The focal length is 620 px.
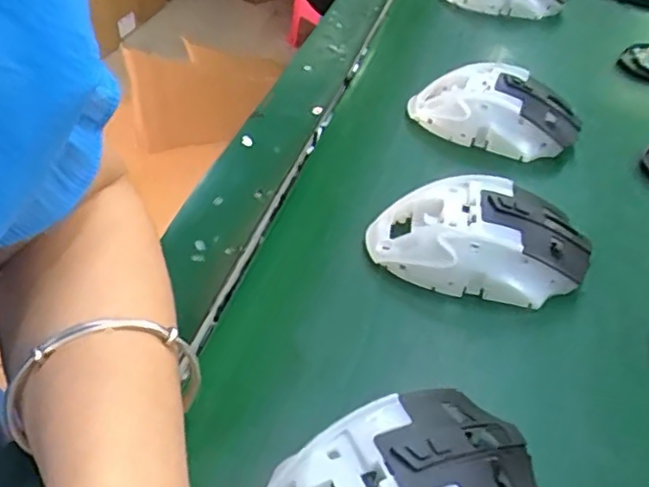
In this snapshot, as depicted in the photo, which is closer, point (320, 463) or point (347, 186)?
point (320, 463)

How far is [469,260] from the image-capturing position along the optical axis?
0.313 metres

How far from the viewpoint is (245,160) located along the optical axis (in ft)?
1.351

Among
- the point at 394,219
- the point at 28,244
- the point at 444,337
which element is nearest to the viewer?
the point at 28,244

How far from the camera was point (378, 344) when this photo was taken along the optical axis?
0.301 meters

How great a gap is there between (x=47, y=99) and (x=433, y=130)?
11.69 inches

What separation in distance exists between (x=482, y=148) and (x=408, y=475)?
0.861ft

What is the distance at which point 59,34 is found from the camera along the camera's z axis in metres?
0.180

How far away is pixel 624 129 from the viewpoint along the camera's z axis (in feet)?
1.452

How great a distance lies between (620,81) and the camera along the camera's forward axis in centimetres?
50.6

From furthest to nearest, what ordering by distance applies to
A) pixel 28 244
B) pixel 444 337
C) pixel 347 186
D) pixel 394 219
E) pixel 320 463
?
1. pixel 347 186
2. pixel 394 219
3. pixel 444 337
4. pixel 28 244
5. pixel 320 463

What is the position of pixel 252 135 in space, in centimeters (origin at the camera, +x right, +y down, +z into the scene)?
(-4.9, -7.3, 41.6)

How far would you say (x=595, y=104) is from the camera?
18.71 inches

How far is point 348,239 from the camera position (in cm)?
35.8

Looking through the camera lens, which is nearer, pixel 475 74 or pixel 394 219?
pixel 394 219

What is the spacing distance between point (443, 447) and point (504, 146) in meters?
0.246

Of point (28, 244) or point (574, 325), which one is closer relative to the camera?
point (28, 244)

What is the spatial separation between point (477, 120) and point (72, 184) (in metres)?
0.268

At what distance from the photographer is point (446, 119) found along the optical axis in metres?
0.418

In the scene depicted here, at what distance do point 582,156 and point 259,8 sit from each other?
179.3 cm

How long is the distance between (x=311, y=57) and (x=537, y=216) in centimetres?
25.3

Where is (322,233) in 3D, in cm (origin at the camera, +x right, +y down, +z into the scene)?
(-0.1, -0.6, 36.5)

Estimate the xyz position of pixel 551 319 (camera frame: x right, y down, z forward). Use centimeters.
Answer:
(11.6, 3.9, 31.4)
